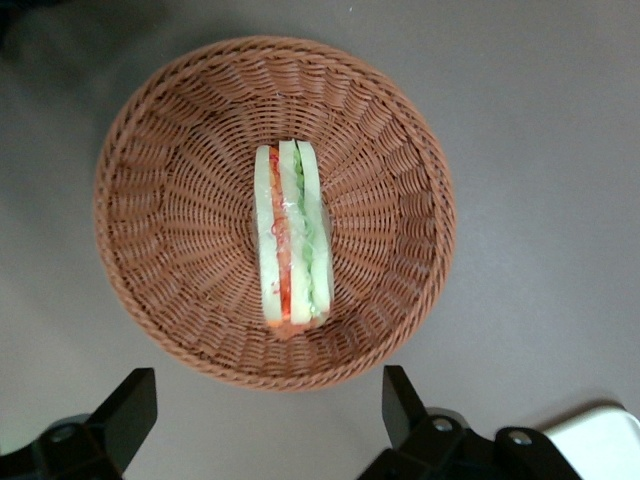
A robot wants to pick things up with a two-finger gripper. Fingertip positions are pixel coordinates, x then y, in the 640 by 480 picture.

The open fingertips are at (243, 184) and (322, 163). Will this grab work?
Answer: No

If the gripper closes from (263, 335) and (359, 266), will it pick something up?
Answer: Yes

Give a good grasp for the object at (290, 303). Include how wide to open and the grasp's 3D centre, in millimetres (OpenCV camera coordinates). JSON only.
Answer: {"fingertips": [[244, 267], [344, 264]], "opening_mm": 70, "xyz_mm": [-20, 15, 271]}

